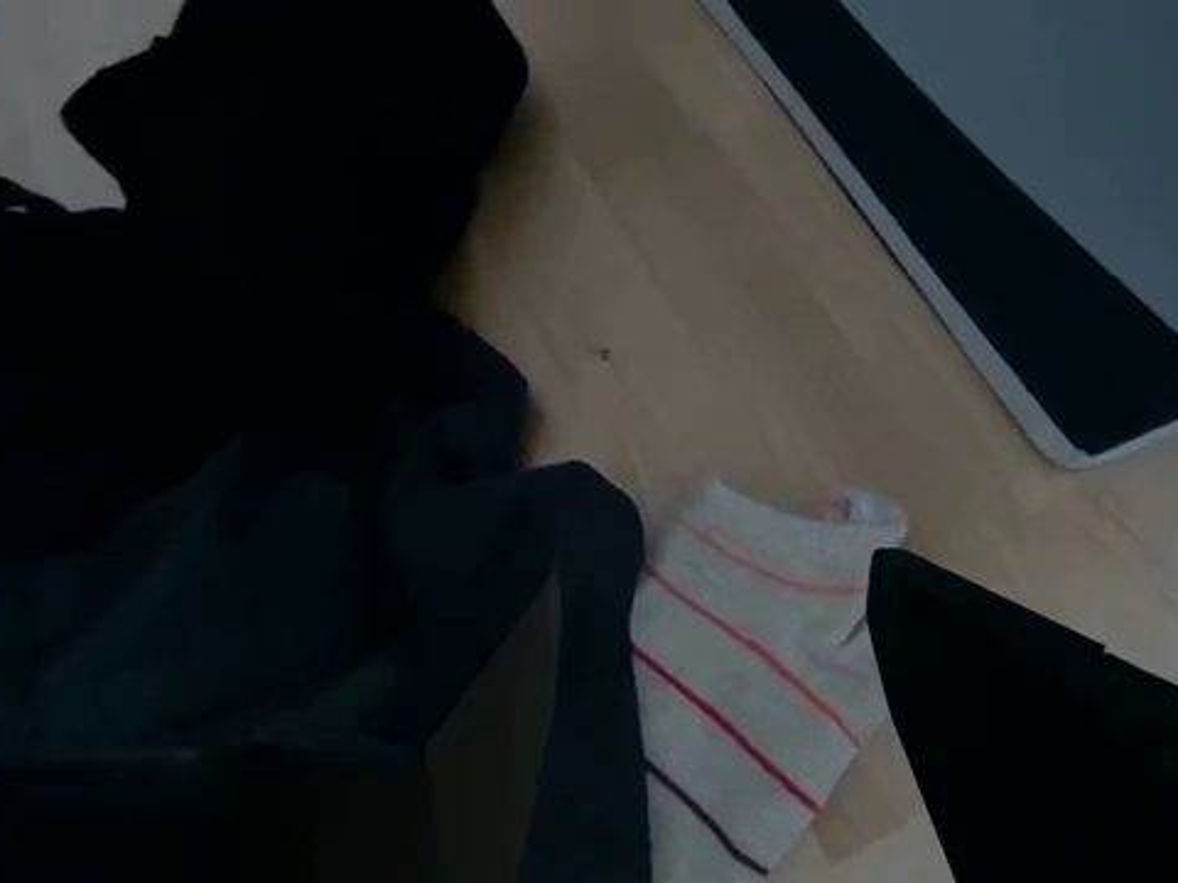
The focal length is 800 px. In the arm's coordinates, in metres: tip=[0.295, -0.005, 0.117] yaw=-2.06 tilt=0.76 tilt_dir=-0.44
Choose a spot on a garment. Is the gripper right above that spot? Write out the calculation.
Garment: at (762, 702)
Spot straight below the gripper: (700, 682)
Gap right in the picture ≈ 0.017 m
Gap up in the picture ≈ -0.006 m
Picture right, in the arm's axes = (cos(yaw), sin(yaw)) = (cos(-2.06), sin(-2.06)) = (-0.470, -0.883)
Picture up, in the arm's axes = (-sin(yaw), cos(yaw)) = (0.883, -0.470)
Move = gap right × picture right + gap up × picture up = 0.017 × (-0.470, -0.883) + (-0.006) × (0.883, -0.470) = (-0.013, -0.012) m
Target = tip + move = (0.295, -0.005) + (-0.013, -0.012) = (0.282, -0.017) m
Length of the move = √((-0.013)² + (-0.012)²) = 0.018 m
Lined up (within 0.02 m)? 0.018 < 0.02, so yes
